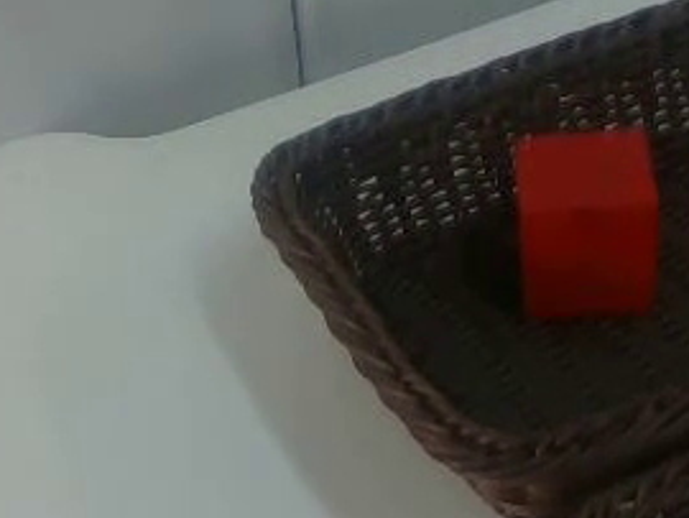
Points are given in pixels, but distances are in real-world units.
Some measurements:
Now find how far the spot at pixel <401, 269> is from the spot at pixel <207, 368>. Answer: about 8.6 cm
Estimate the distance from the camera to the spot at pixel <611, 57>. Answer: about 63.6 cm
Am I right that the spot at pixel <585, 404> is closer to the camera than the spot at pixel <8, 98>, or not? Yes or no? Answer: yes
